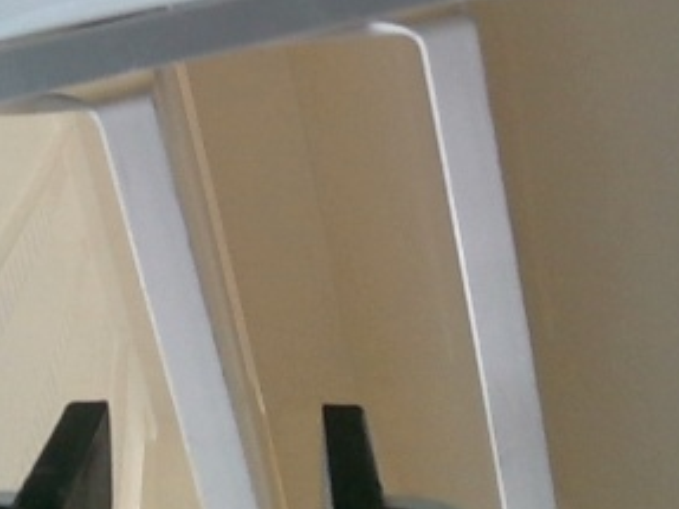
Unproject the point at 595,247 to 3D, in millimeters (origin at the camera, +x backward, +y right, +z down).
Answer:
(-296, 80, -3)

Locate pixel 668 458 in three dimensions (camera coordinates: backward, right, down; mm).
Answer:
(-297, 100, 61)

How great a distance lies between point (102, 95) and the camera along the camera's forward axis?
0.573ft

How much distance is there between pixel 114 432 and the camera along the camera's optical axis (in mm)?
461

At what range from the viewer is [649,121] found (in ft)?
0.807

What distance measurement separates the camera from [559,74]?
10.43 inches

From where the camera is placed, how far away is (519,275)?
0.658 feet

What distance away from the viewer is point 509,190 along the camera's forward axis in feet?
0.647

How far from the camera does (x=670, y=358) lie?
27.5 centimetres

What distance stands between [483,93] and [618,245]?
0.115 meters

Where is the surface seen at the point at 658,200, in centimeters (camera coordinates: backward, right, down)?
(-25.5, 8.6, -1.5)

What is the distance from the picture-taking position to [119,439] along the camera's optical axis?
460 millimetres

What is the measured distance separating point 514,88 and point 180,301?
0.476 ft

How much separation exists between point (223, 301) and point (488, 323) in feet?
0.187

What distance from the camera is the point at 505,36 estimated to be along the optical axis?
0.197 metres
